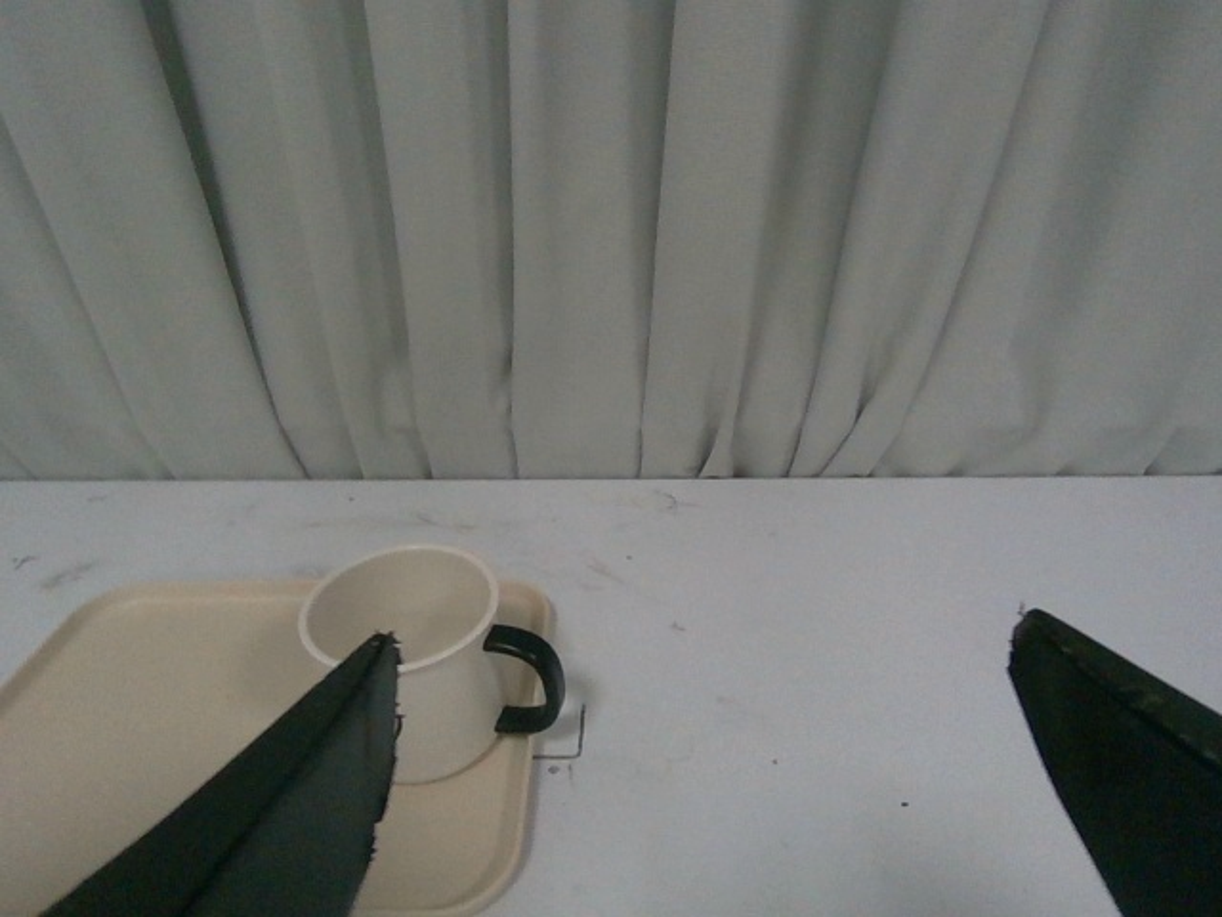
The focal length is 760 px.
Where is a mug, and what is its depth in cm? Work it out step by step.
Location: (422, 593)
Opposite edges: (368, 558), (492, 742)
Size in pixels = √((492 - 368)² + (742 - 558)²) = 222 px
Actual size ≈ 11.6 cm
Depth = focal length · actual size / size in pixels = 760 · 11.6 / 222 = 39.7 cm
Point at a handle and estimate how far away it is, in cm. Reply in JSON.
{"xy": [510, 640], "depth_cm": 36.4}
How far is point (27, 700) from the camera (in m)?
0.43
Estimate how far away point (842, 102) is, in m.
0.46
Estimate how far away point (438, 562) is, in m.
0.41
